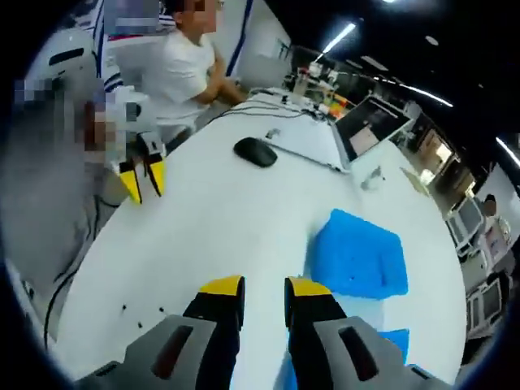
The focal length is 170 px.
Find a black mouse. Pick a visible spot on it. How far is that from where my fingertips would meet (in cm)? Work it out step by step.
Where the fingertips would meet: at (278, 266), depth ~ 12.8 cm
Black mouse: at (252, 149), depth ~ 35.4 cm
Forward = object depth - fingertip depth = 35.4 - 12.8 = 22.6 cm
Right of the fingertips ~ -3.6 cm
Down from the fingertips ~ -15.4 cm
Distance = sqrt(forward**2 + right**2 + down**2) = sqrt(22.6**2 + (-3.6)**2 + (-15.4)**2) = 27.6 cm
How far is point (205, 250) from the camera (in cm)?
21.0
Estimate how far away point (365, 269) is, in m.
0.243
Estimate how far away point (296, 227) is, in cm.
27.6
